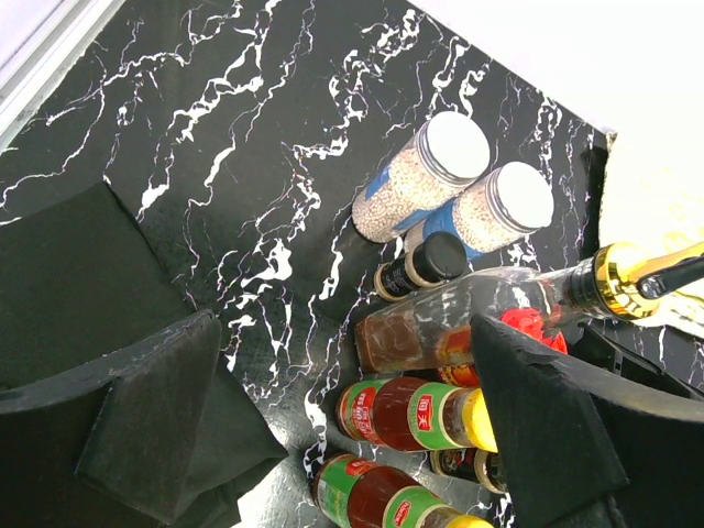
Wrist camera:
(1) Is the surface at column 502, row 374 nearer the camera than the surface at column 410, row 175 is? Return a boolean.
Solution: true
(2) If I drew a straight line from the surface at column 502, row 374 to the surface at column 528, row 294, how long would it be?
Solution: 11.7 cm
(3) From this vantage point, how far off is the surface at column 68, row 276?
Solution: 30.8 cm
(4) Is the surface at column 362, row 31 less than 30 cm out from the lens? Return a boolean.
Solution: false
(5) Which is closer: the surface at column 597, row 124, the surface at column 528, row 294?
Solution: the surface at column 528, row 294
